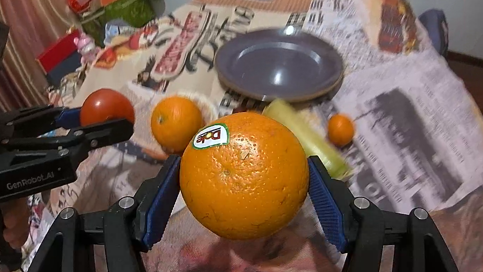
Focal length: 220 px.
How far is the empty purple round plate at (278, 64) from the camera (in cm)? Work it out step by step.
True span ~ 19.3 cm
Edges: (214, 58), (344, 69)
Span in the image = sqrt((344 - 214)**2 + (69 - 58)**2) = 130 px
Distance = focal length * true span / span in the image = 220 * 19.3 / 130 = 32.7 cm
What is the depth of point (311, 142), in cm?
19.9
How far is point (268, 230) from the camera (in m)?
0.086
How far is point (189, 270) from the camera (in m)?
0.136
